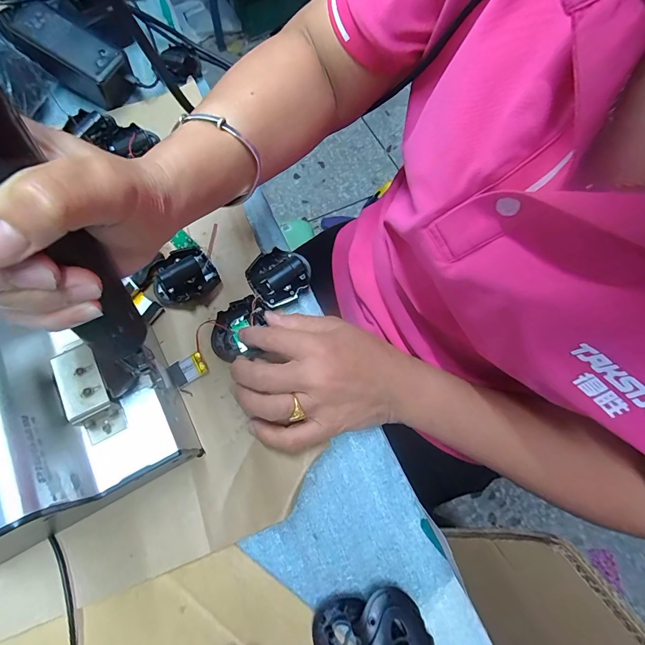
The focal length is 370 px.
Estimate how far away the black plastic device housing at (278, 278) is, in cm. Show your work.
Edge pixels: (253, 293), (305, 258)
Actual span ≈ 5.9 cm
Apparent span = √((305 - 253)² + (293 - 258)²) = 63 px
Depth = focal length · actual span / apparent span = 370 · 5.9 / 63 = 34.7 cm
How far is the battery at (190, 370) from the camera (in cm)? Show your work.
Edge pixels: (171, 381), (205, 361)
Actual span ≈ 3.4 cm
Apparent span = √((205 - 171)² + (381 - 361)²) = 39 px
Depth = focal length · actual span / apparent span = 370 · 3.4 / 39 = 32.3 cm
